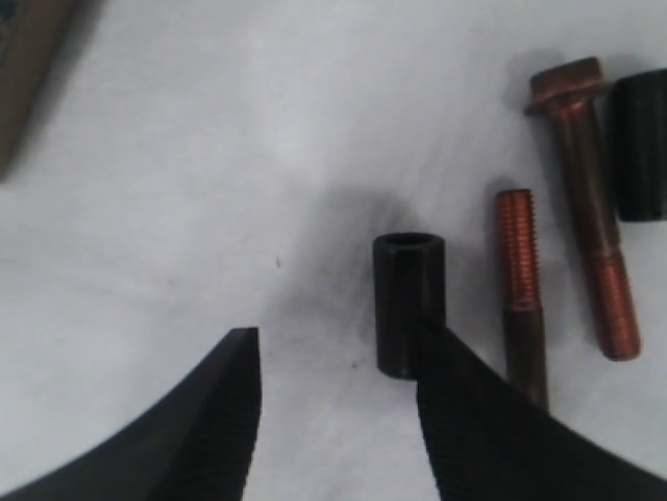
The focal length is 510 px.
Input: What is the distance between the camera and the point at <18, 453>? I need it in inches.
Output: It's 5.9 inches away.
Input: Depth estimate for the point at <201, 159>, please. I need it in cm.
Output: Roughly 14.0 centimetres from the viewpoint.
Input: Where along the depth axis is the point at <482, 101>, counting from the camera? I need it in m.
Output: It's about 0.136 metres away.
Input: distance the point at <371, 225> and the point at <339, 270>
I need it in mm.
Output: Looks like 15 millimetres.
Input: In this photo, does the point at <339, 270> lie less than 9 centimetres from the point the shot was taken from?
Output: nope
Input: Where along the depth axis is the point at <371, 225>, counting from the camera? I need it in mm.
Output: Close to 139 millimetres.
